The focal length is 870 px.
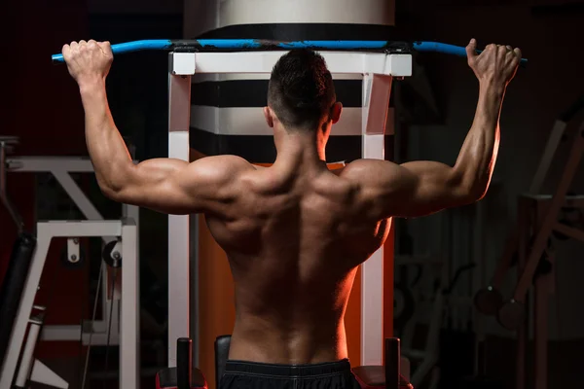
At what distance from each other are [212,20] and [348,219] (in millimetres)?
1562

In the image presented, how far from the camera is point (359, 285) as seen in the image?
3320 millimetres

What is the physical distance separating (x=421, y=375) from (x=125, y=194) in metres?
3.17

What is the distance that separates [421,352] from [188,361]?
2940 millimetres

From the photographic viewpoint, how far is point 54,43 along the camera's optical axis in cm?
477

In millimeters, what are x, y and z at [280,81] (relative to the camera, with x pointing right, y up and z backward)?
(-27, 277, -2131)

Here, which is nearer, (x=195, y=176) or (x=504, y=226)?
(x=195, y=176)

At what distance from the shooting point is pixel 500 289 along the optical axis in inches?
209

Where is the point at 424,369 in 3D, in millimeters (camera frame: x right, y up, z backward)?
(750, -987, -4926)

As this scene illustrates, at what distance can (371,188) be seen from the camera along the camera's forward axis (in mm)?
2168

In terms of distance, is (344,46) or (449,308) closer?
(344,46)

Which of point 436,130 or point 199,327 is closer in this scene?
point 199,327

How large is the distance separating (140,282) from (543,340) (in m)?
2.24

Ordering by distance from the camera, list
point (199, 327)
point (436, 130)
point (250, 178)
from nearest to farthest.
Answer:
point (250, 178), point (199, 327), point (436, 130)

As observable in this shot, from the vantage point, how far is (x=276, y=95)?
2143 mm

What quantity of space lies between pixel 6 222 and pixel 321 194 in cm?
318

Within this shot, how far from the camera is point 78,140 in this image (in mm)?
4859

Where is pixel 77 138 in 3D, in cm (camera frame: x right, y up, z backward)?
(-119, 31, -486)

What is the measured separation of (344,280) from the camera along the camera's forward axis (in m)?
2.27

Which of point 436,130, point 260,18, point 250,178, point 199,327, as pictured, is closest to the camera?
point 250,178

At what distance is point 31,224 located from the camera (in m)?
4.87

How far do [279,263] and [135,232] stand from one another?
1.63 m

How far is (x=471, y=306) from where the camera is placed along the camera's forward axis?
5250 mm
